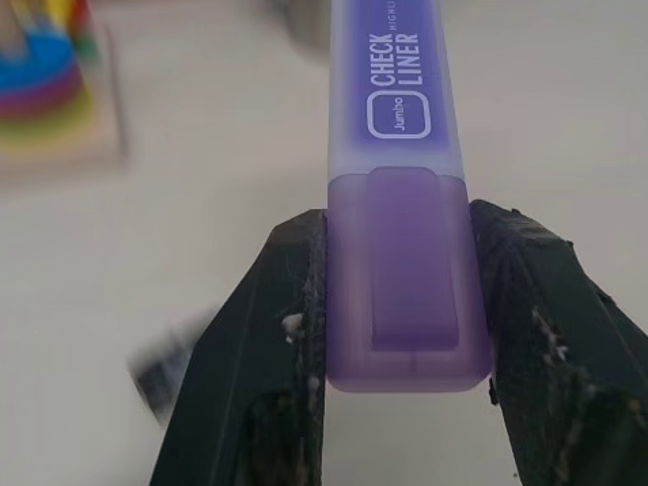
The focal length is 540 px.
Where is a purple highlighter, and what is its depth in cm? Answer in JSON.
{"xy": [406, 329], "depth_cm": 8.4}
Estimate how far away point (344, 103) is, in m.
0.119
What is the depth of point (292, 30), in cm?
33.8
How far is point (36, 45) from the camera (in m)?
0.238
